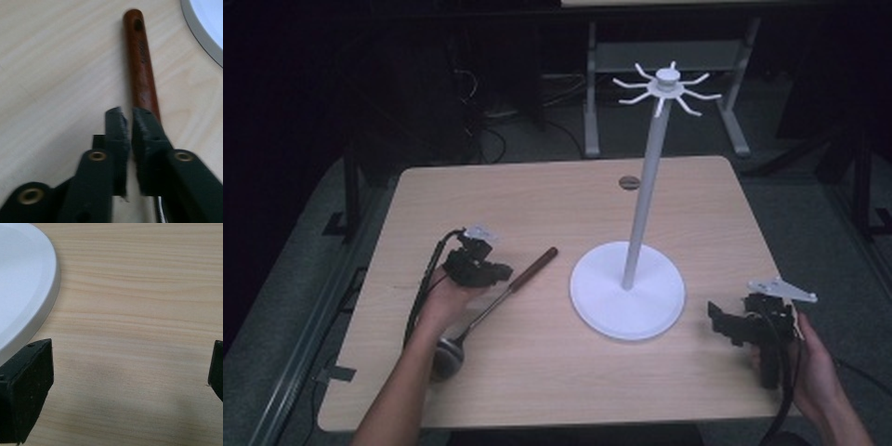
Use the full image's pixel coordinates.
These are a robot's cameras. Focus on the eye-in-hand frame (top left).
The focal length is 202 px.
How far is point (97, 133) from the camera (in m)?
0.139
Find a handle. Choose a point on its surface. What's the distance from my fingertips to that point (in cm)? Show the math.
Where the fingertips would meet: pixel (127, 124), depth ≈ 11.4 cm
Handle: pixel (142, 70), depth ≈ 14.1 cm
Ahead = object depth − fingertip depth = 14.1 − 11.4 = 2.7 cm
Right of the fingertips ≈ 1.3 cm
Down from the fingertips ≈ -3.7 cm
Total distance = √(ahead² + right² + down²) = √(2.7² + 1.3² + (-3.7)²) = 4.8 cm
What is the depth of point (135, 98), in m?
0.132
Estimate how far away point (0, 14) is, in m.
0.171
